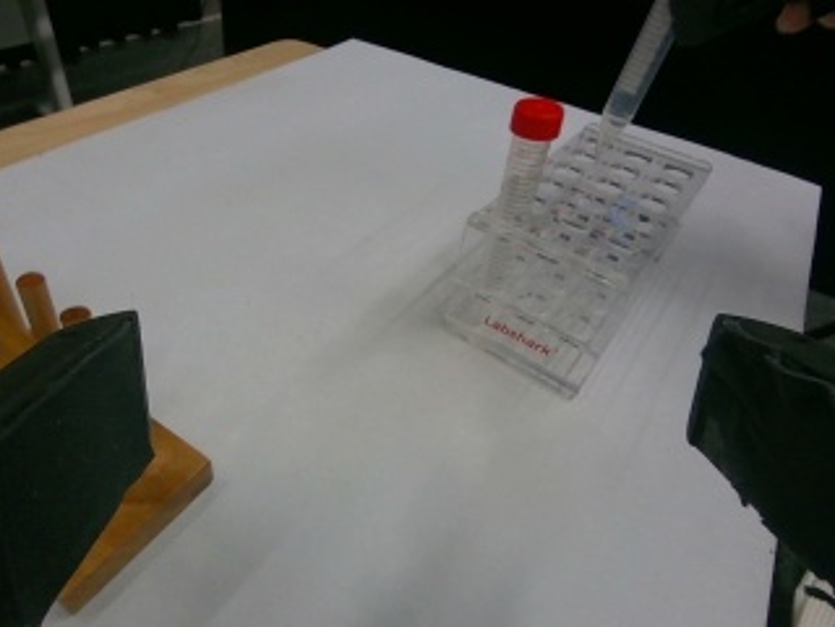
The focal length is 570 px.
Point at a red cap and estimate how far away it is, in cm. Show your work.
Position in the image: (536, 113)
Opposite edges: (512, 118), (562, 118)
Size in pixels = 562 − 512 = 50 px
Real size ≈ 2.0 cm
Distance from the camera = focal length × real size / size in pixels = 570 × 2.0 / 50 = 22.8 cm
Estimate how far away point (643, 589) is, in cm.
21.6
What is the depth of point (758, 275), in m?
0.379
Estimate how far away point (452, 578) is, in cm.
21.4
